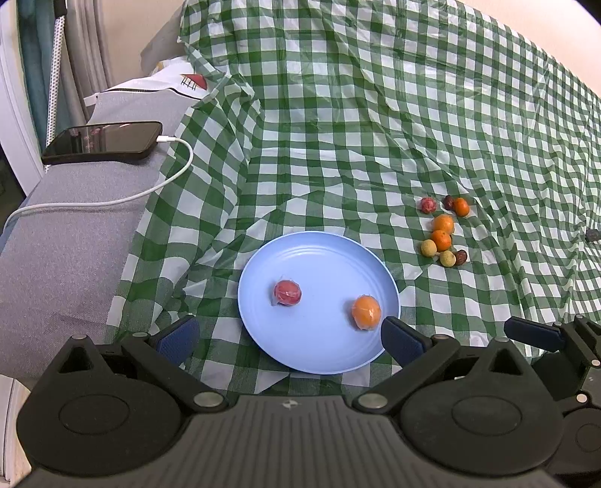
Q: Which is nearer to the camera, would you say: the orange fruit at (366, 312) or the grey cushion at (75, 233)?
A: Closer: the grey cushion
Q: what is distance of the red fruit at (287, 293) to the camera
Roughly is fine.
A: Roughly 32cm from the viewpoint.
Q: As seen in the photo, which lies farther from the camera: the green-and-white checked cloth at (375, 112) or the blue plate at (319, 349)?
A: The green-and-white checked cloth is the more distant one.
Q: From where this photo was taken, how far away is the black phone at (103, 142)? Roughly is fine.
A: Depth: 26cm.
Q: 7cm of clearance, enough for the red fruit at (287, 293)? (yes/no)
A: yes
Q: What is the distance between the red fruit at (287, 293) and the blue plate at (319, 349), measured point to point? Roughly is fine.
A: ~8cm
